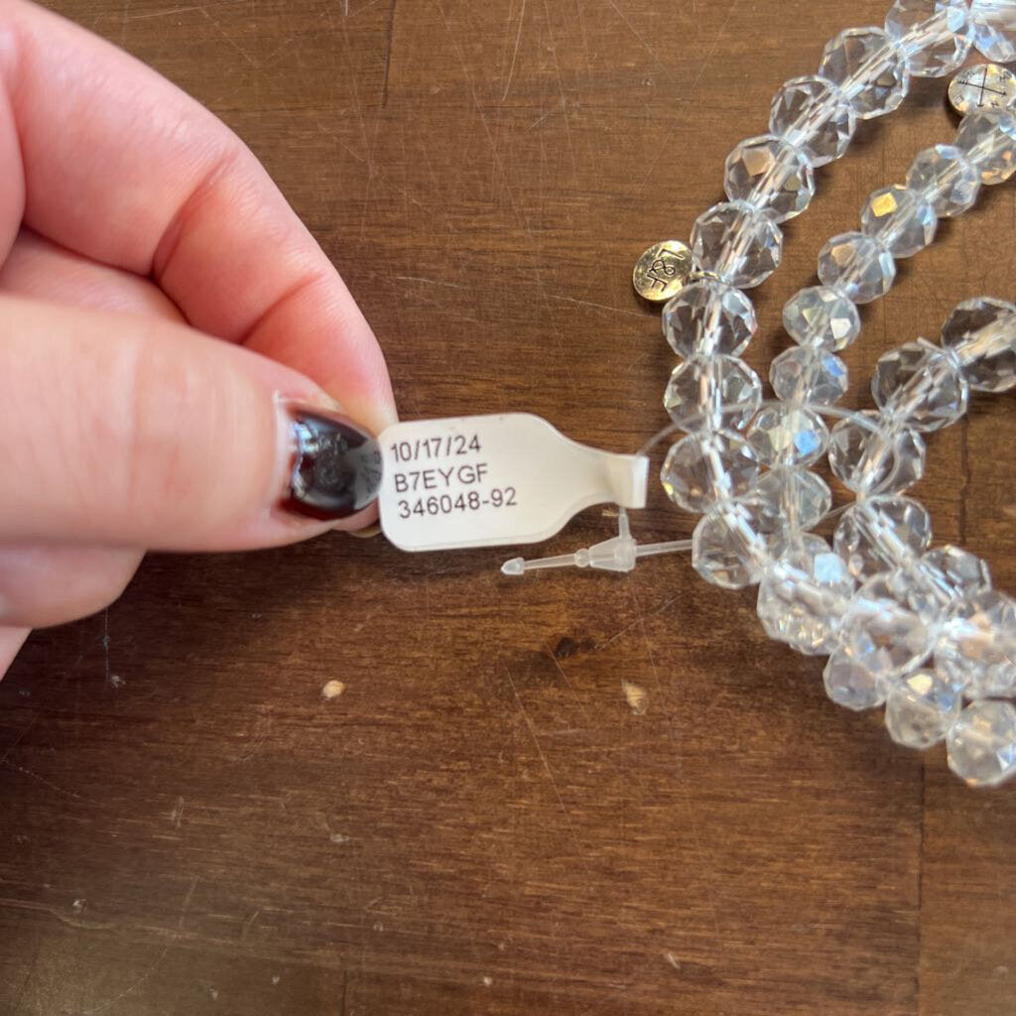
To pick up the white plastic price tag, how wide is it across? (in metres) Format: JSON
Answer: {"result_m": 0.011}
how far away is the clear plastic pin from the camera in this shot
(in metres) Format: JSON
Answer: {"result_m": 0.125}
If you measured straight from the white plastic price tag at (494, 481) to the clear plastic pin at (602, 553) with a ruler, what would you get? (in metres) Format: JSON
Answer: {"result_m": 0.011}
